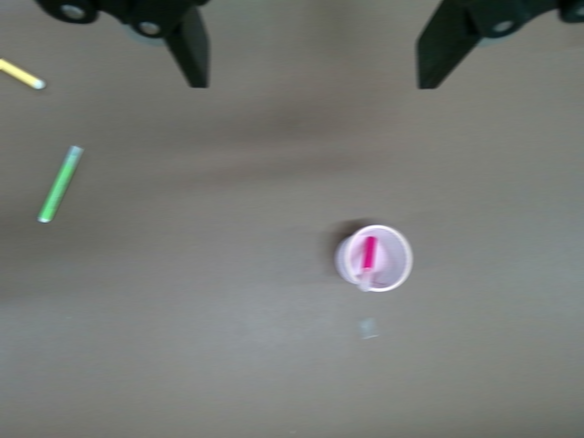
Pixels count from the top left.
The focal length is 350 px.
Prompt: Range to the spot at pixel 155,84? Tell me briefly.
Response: Approximately 0.595 meters.

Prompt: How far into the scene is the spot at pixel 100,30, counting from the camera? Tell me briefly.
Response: It's 0.604 meters away.

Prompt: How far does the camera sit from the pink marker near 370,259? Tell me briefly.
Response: Around 0.510 meters.

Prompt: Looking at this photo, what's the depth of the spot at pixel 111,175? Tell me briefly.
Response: It's about 0.572 meters away.

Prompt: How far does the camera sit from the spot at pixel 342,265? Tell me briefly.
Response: Depth: 0.523 meters.

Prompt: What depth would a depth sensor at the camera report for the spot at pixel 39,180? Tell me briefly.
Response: Its depth is about 0.566 meters.

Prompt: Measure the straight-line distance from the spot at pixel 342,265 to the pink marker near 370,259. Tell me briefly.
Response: Approximately 0.041 meters.

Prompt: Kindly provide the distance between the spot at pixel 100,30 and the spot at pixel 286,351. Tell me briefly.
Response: ~0.623 meters

